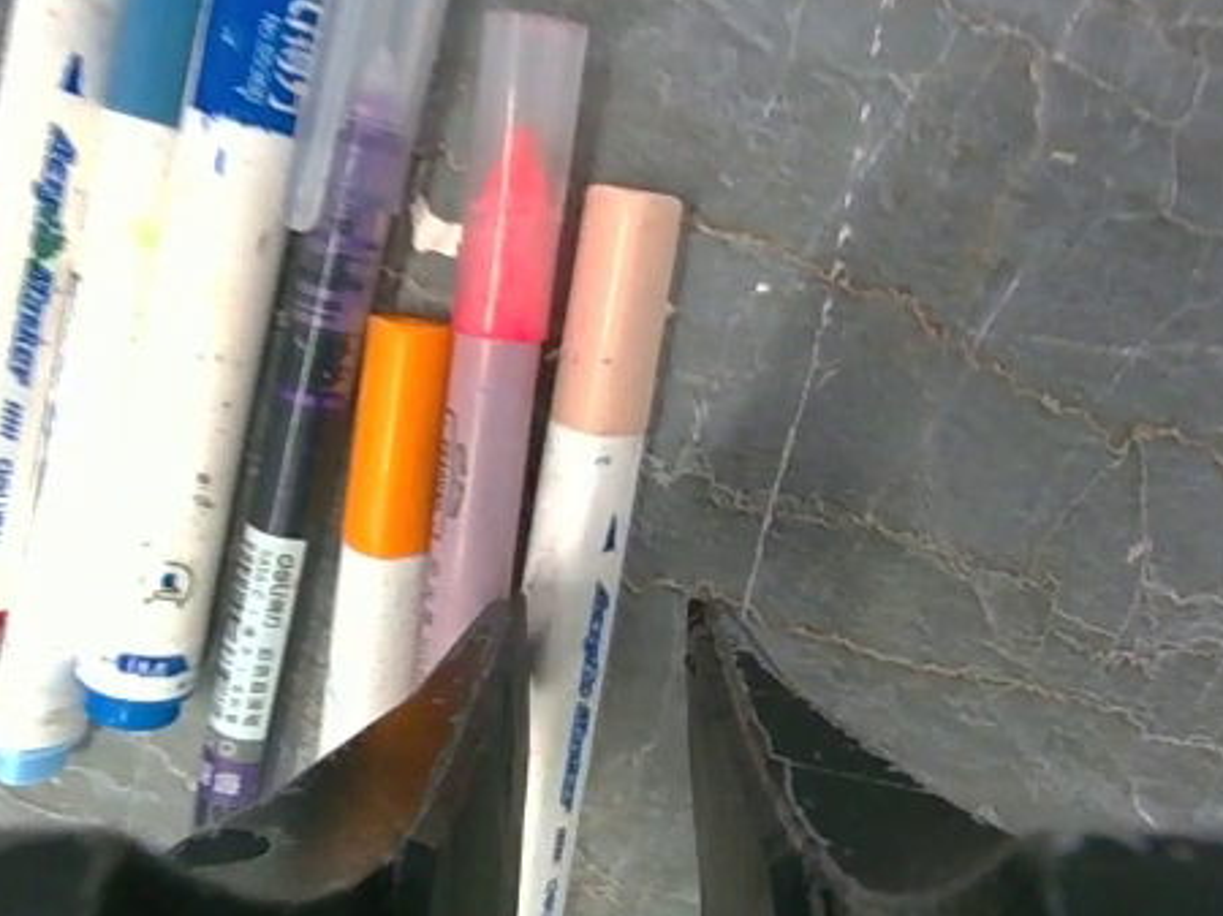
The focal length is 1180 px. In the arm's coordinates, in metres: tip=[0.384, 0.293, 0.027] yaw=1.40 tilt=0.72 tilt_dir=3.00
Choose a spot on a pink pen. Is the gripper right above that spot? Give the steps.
Pink pen: pixel (536, 50)
Going straight down, the gripper lands at: (611, 606)
Error right in the image: about -0.009 m
Error up in the image: about 0.069 m
Image right, in the arm's axes = (cos(yaw), sin(yaw)) = (cos(1.40), sin(1.40)) = (0.170, 0.985)
Image up, in the arm's axes = (-sin(yaw), cos(yaw)) = (-0.985, 0.170)
Move = error right * image right + error up * image up = -0.009 * (0.170, 0.985) + 0.069 * (-0.985, 0.170) = (-0.069, 0.003) m
New position = tip + move = (0.384, 0.293) + (-0.069, 0.003) = (0.315, 0.296) m
Length of the move = sqrt((-0.069)^2 + 0.003^2) = 0.069 m
Lined up (within 0.02 m)? 0.069 >= 0.02, so no
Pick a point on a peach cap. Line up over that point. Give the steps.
Peach cap: pixel (631, 221)
Going straight down, the gripper lands at: (611, 606)
Error right in the image: about 0.003 m
Error up in the image: about 0.050 m
Image right, in the arm's axes = (cos(yaw), sin(yaw)) = (cos(1.40), sin(1.40)) = (0.170, 0.985)
Image up, in the arm's axes = (-sin(yaw), cos(yaw)) = (-0.985, 0.170)
Move = error right * image right + error up * image up = 0.003 * (0.170, 0.985) + 0.050 * (-0.985, 0.170) = (-0.049, 0.011) m
New position = tip + move = (0.384, 0.293) + (-0.049, 0.011) = (0.335, 0.304) m
Length of the move = sqrt((-0.049)^2 + 0.011^2) = 0.050 m
Lined up already (within 0.02 m)? 0.050 >= 0.02, so no
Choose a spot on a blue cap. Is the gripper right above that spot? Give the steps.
Blue cap: pixel (126, 716)
Going straight down, the gripper lands at: (611, 606)
Error right in the image: about -0.064 m
Error up in the image: about -0.014 m
Image right, in the arm's axes = (cos(yaw), sin(yaw)) = (cos(1.40), sin(1.40)) = (0.170, 0.985)
Image up, in the arm's axes = (-sin(yaw), cos(yaw)) = (-0.985, 0.170)
Move = error right * image right + error up * image up = -0.064 * (0.170, 0.985) + (-0.014) * (-0.985, 0.170) = (0.003, -0.065) m
New position = tip + move = (0.384, 0.293) + (0.003, -0.065) = (0.387, 0.228) m
Length of the move = sqrt(0.003^2 + (-0.065)^2) = 0.065 m
Lined up (within 0.02 m)? 0.065 >= 0.02, so no
